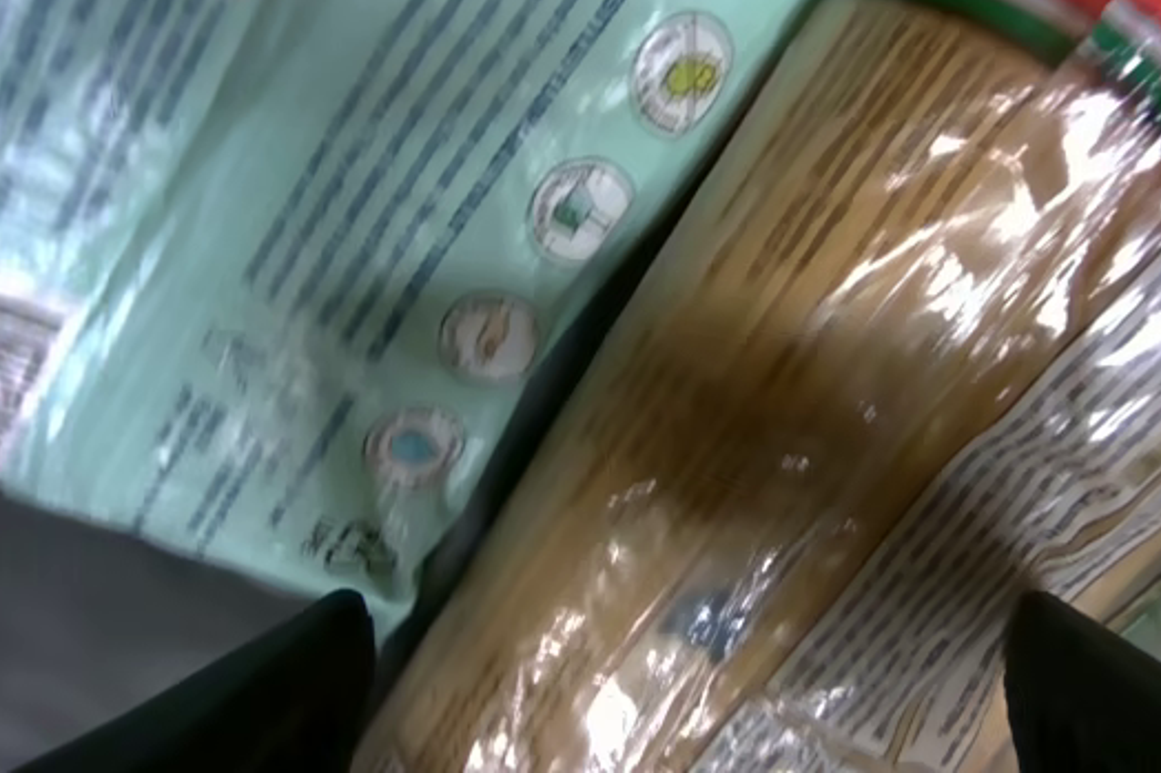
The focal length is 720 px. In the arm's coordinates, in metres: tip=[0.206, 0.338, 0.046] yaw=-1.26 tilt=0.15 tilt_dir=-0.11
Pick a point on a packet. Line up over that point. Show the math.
Packet: pixel (373, 215)
Where the gripper would land: (671, 631)
Offset right in the image ~ -0.034 m
Offset up in the image ~ 0.053 m
Image right, in the arm's axes = (cos(yaw), sin(yaw)) = (cos(-1.26), sin(-1.26)) = (0.306, -0.952)
Image up, in the arm's axes = (-sin(yaw), cos(yaw)) = (0.952, 0.306)
Move = offset right * image right + offset up * image up = -0.034 * (0.306, -0.952) + 0.053 * (0.952, 0.306) = (0.040, 0.049) m
New position = tip + move = (0.206, 0.338) + (0.040, 0.049) = (0.246, 0.387) m
Distance to move = sqrt(0.040**2 + 0.049**2) = 0.063 m
Lined up already (within 0.02 m)? 0.063 >= 0.02, so no
